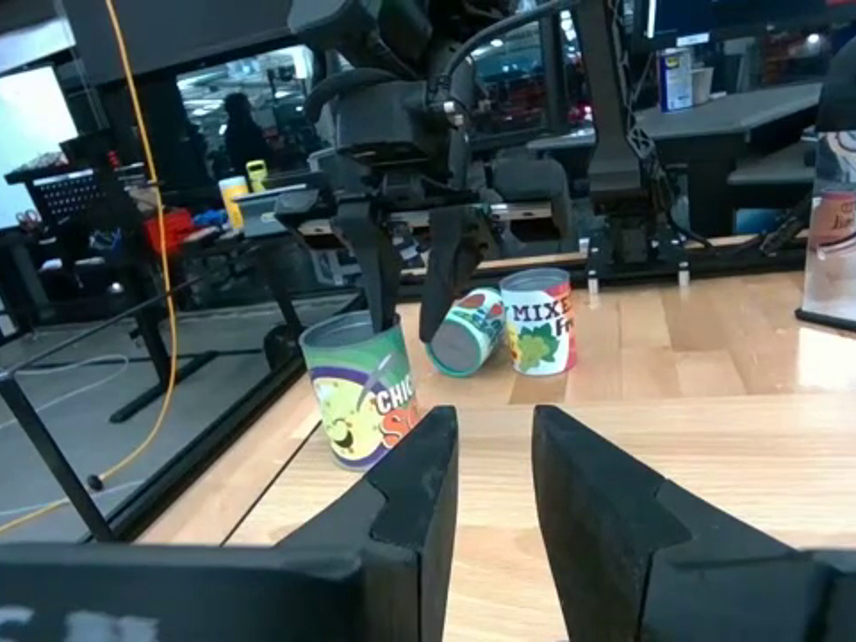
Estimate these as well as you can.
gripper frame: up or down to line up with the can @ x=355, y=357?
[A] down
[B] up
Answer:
[A] down
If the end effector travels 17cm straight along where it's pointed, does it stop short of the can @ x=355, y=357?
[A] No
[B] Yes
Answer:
[B] Yes
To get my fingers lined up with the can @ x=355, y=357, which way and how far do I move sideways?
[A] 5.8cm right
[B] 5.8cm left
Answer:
[B] 5.8cm left
